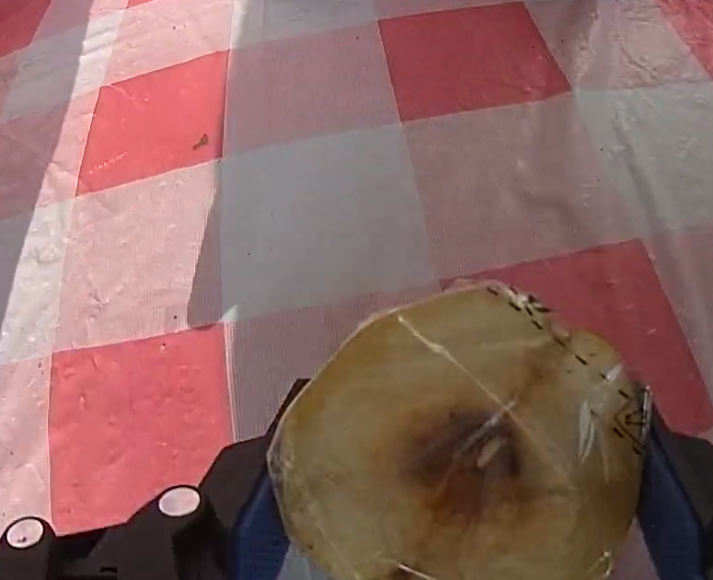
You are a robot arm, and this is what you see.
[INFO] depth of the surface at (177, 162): 163 millimetres
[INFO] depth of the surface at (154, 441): 125 millimetres
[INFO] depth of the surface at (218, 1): 202 millimetres
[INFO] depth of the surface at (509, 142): 154 millimetres
